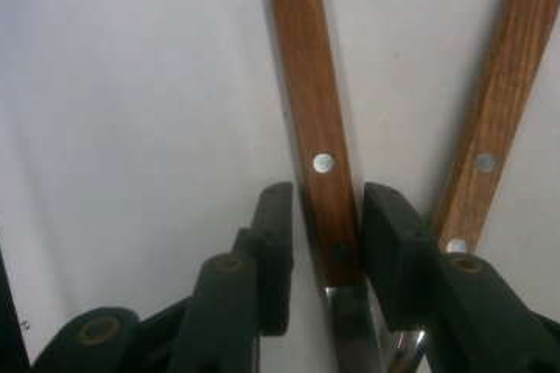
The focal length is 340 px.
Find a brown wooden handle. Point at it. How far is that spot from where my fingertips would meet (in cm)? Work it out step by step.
Where the fingertips would meet: at (323, 206), depth ≈ 11.2 cm
Brown wooden handle: at (301, 20), depth ≈ 10.2 cm
Forward = object depth − fingertip depth = 10.2 − 11.2 = -1.0 cm
Right of the fingertips ≈ -0.8 cm
Down from the fingertips ≈ -5.7 cm
Total distance = √(forward² + right² + down²) = √((-1.0)² + (-0.8)² + (-5.7)²) = 5.8 cm
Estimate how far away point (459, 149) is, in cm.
10.3
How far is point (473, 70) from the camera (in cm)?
11.2
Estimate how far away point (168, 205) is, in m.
0.110
